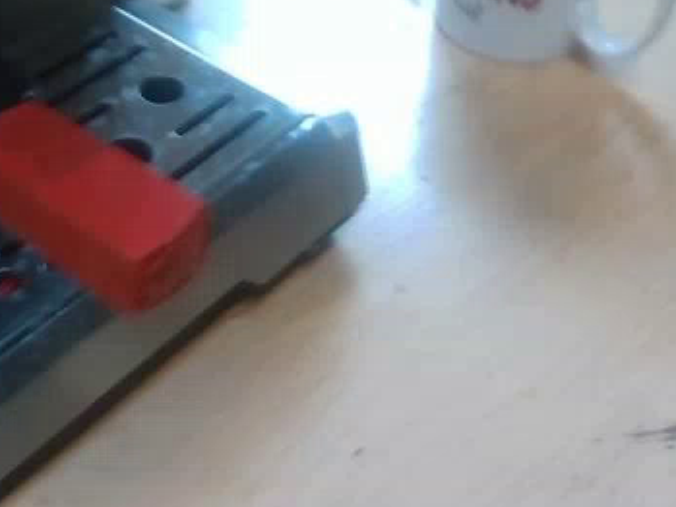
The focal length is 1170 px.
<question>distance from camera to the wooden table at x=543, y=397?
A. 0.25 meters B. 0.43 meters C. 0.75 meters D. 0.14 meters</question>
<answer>B</answer>
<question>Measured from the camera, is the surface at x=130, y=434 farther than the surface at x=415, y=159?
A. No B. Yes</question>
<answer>A</answer>
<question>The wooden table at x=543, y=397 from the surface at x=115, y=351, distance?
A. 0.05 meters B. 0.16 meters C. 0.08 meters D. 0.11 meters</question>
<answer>B</answer>
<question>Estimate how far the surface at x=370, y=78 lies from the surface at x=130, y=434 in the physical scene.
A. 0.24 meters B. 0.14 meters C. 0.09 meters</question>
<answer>A</answer>
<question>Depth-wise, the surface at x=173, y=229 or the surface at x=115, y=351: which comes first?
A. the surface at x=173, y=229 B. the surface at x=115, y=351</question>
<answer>A</answer>
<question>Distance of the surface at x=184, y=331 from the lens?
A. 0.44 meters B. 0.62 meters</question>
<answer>A</answer>
